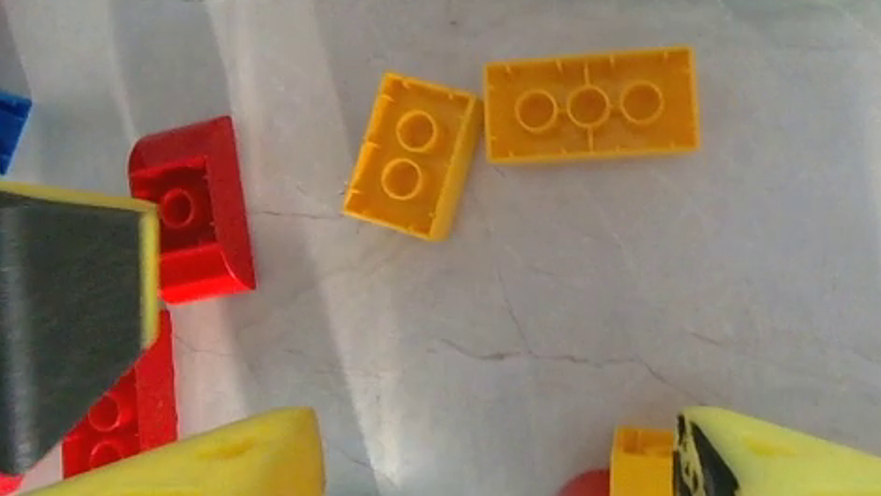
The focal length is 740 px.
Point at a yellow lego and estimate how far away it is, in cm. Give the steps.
Position in the image: (616, 102)
Endpoints: (488, 114), (695, 99)
Apparent size = √((695 − 488)² + (114 − 99)²) = 208 px
Actual size ≈ 6.3 cm
Depth = focal length × actual size ÷ apparent size = 740 × 6.3 ÷ 208 = 22.4 cm
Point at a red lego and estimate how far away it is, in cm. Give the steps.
Position in the image: (184, 171)
Endpoints: (177, 130), (207, 296)
Apparent size = √((207 − 177)² + (296 − 130)²) = 169 px
Actual size ≈ 5.9 cm
Depth = focal length × actual size ÷ apparent size = 740 × 5.9 ÷ 169 = 25.8 cm
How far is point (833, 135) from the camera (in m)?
0.230
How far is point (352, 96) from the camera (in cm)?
26.4
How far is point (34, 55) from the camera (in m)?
0.293
